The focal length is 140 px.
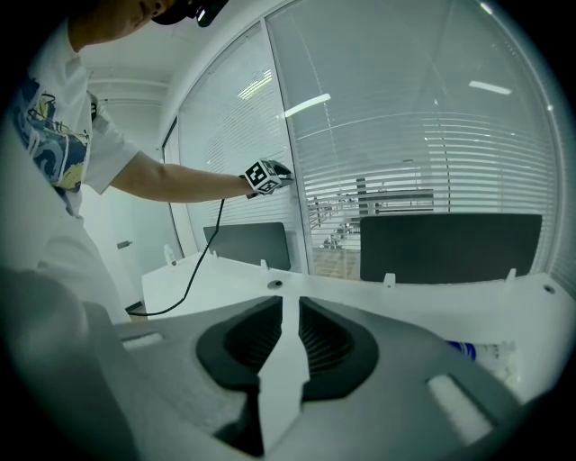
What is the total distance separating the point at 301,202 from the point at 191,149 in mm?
1155

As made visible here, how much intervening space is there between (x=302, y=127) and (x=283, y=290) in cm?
66.0

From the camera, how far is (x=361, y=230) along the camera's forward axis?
0.419m

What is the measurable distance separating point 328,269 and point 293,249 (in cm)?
17.5

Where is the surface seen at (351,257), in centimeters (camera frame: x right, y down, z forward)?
(23.9, 11.0, 48.8)

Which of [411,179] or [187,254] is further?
[187,254]

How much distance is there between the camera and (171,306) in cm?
45.6

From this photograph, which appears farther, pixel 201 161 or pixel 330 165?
pixel 201 161

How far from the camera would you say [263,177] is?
348mm

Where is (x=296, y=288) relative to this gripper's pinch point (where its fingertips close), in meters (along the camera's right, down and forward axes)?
(0.037, 0.189, 0.413)

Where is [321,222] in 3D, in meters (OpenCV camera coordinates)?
(0.129, -0.022, 0.526)

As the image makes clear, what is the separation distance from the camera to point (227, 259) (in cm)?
91.5

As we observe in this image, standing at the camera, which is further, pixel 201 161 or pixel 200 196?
pixel 201 161

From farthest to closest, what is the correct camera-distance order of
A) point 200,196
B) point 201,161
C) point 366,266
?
1. point 201,161
2. point 366,266
3. point 200,196

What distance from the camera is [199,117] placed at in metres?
0.803

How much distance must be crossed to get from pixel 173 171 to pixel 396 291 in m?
0.734

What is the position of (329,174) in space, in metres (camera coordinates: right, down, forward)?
(0.149, -0.199, 0.467)

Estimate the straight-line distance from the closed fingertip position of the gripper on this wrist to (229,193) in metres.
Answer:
0.340

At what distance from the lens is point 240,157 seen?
0.659m

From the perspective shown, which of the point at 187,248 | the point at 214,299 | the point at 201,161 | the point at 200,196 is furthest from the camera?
the point at 187,248

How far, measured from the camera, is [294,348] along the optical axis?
27.8 cm

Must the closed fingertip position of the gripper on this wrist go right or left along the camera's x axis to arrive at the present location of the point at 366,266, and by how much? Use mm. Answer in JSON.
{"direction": "right", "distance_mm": 283}

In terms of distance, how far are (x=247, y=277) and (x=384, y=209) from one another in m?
0.662

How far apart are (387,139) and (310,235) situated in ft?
1.488

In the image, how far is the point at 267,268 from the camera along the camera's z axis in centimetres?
69.7

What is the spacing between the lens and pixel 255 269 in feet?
2.364

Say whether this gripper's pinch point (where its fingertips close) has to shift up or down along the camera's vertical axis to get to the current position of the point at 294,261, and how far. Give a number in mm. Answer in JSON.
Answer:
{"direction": "down", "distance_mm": 103}
